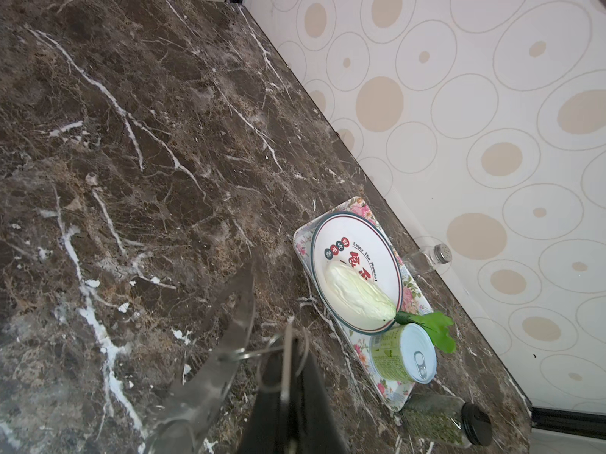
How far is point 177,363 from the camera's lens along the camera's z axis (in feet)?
0.892

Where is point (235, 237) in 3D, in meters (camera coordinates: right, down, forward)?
(-0.099, 0.014, 0.364)

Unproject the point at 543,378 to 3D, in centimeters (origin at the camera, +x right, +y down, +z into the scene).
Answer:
(53.4, 31.7, 59.5)

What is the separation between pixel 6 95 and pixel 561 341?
976mm

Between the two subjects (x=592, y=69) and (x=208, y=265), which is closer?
(x=208, y=265)

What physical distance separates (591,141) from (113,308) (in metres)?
0.678

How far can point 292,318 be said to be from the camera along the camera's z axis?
0.364 meters

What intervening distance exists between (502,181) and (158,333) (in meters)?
0.599

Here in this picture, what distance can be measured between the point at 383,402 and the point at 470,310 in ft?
1.192

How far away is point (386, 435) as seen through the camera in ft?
1.230

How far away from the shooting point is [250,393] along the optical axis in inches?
11.81

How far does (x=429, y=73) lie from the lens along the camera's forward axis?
0.483 meters

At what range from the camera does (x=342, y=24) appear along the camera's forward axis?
1.736 feet

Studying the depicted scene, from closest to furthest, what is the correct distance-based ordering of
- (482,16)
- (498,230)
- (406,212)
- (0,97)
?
(0,97)
(482,16)
(498,230)
(406,212)

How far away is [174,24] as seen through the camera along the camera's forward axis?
0.458 m

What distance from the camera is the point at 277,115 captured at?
51.3 centimetres

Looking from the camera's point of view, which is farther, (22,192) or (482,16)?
(482,16)

